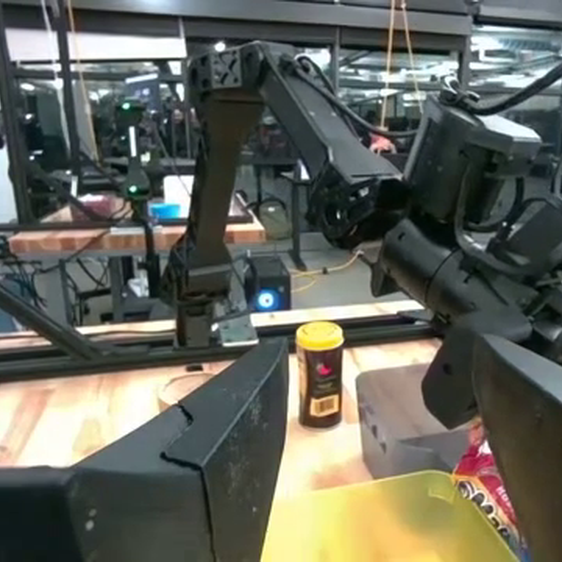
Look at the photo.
The yellow bin at (394, 520) appears at a camera distance of 37.5 centimeters.
To bring the tool in line with the yellow bin at (394, 520), nudge it right.
